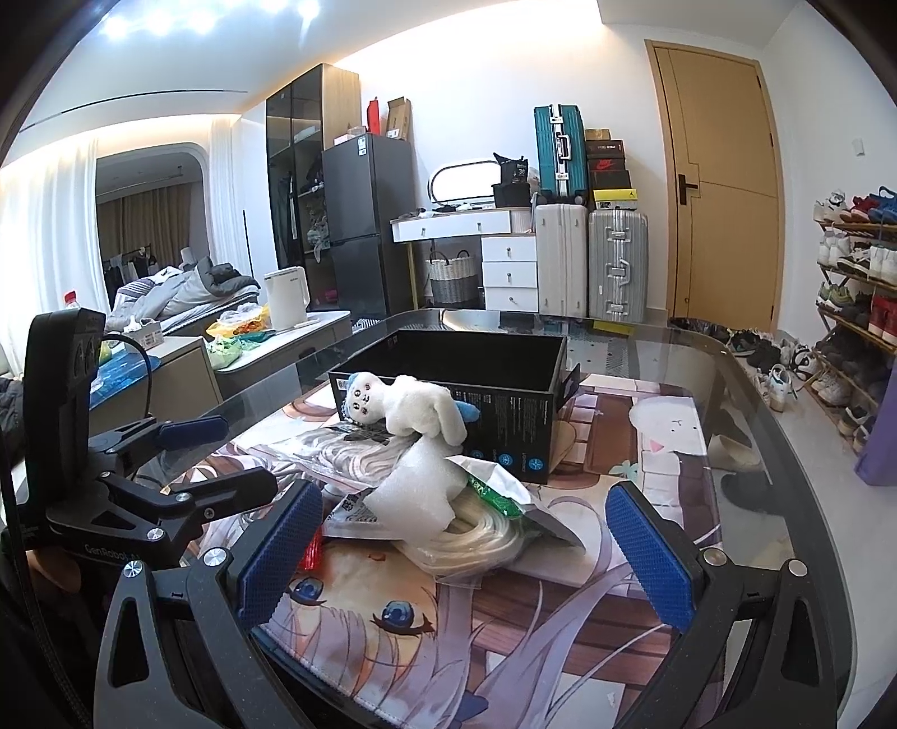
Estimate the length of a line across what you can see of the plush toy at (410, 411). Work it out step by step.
True size ≈ 3.6 cm
Opposite edges: (406, 435), (417, 379)
Size in pixels = √((417 - 406)² + (435 - 379)²) = 57 px
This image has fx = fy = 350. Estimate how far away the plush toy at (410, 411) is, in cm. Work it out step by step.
Depth = focal length × true size / size in pixels = 350 × 3.6 / 57 = 22.1 cm
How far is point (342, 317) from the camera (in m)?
1.214
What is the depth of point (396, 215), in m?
2.269
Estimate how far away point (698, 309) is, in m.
1.983
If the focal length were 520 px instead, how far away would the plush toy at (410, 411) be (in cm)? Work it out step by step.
Depth = focal length × true size / size in pixels = 520 × 3.6 / 57 = 32.8 cm
